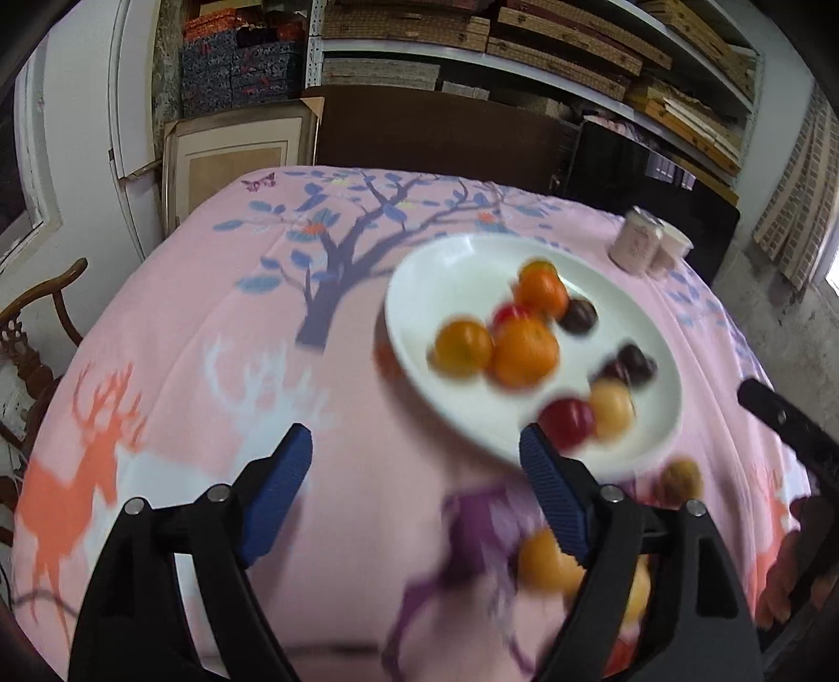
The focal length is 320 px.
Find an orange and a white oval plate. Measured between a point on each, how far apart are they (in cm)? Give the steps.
Orange: pixel (525, 356), depth ≈ 19.0 cm
White oval plate: pixel (464, 273), depth ≈ 28.9 cm
Difference across the image ≈ 7.6 cm
Depth difference = 28.9 - 19.0 = 9.9 cm
Straight-line distance = √(difference across the image² + depth difference²) = √(7.6² + 9.9²) = 12.5 cm
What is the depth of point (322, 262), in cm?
29.5
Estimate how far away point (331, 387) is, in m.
0.204
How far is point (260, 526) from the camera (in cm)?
6.9
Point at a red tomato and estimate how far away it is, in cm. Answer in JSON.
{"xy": [566, 420], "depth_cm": 15.9}
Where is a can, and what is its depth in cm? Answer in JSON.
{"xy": [633, 249], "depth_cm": 36.9}
